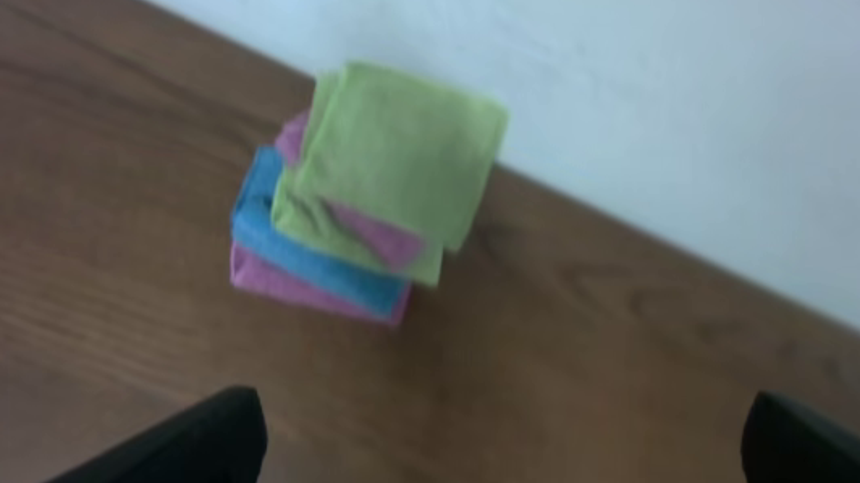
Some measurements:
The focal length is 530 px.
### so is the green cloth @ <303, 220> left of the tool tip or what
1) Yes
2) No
1

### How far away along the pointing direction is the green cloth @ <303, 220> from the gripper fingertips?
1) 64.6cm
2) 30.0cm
2

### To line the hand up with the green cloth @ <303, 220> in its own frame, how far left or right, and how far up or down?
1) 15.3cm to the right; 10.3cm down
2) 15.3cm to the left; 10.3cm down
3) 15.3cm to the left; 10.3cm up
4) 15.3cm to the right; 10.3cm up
2

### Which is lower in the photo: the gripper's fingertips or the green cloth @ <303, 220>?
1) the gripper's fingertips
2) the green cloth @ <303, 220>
1

